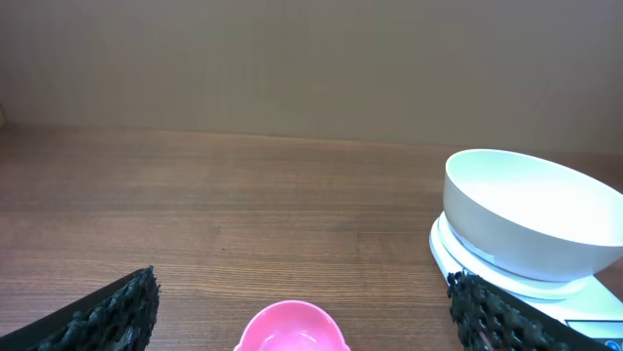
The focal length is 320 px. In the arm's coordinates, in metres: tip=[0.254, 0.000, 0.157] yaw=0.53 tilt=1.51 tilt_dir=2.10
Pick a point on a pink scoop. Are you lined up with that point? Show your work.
Pink scoop: at (290, 327)
Spot straight below the gripper: below the image
Error right in the image ≈ -0.007 m
Error up in the image ≈ 0.087 m
Image right, in the arm's axes = (cos(yaw), sin(yaw)) = (cos(0.53), sin(0.53)) = (0.863, 0.506)
Image up, in the arm's axes = (-sin(yaw), cos(yaw)) = (-0.506, 0.863)
Move = error right · image right + error up · image up = -0.007 · (0.863, 0.506) + 0.087 · (-0.506, 0.863) = (-0.050, 0.072) m
New position = tip + move = (0.254, 0.000) + (-0.050, 0.072) = (0.204, 0.072) m
Length of the move = √((-0.050)² + 0.072²) = 0.088 m
Lined up (within 0.02 m)? 0.088 ≥ 0.02, so no
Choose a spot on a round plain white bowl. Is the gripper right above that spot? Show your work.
Round plain white bowl: at (535, 214)
Spot straight below the gripper: below the image
Error right in the image ≈ 0.266 m
Error up in the image ≈ 0.226 m
Image right, in the arm's axes = (cos(yaw), sin(yaw)) = (cos(0.53), sin(0.53)) = (0.863, 0.506)
Image up, in the arm's axes = (-sin(yaw), cos(yaw)) = (-0.506, 0.863)
Move = error right · image right + error up · image up = 0.266 · (0.863, 0.506) + 0.226 · (-0.506, 0.863) = (0.115, 0.330) m
New position = tip + move = (0.254, 0.000) + (0.115, 0.330) = (0.369, 0.330) m
Length of the move = √(0.115² + 0.330²) = 0.349 m
Lined up (within 0.02 m)? 0.349 ≥ 0.02, so no
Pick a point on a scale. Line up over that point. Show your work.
Scale: at (578, 302)
Spot straight below the gripper: below the image
Error right in the image ≈ 0.253 m
Error up in the image ≈ 0.125 m
Image right, in the arm's axes = (cos(yaw), sin(yaw)) = (cos(0.53), sin(0.53)) = (0.863, 0.506)
Image up, in the arm's axes = (-sin(yaw), cos(yaw)) = (-0.506, 0.863)
Move = error right · image right + error up · image up = 0.253 · (0.863, 0.506) + 0.125 · (-0.506, 0.863) = (0.155, 0.236) m
New position = tip + move = (0.254, 0.000) + (0.155, 0.236) = (0.409, 0.236) m
Length of the move = √(0.155² + 0.236²) = 0.282 m
Lined up already (within 0.02 m)? 0.282 ≥ 0.02, so no
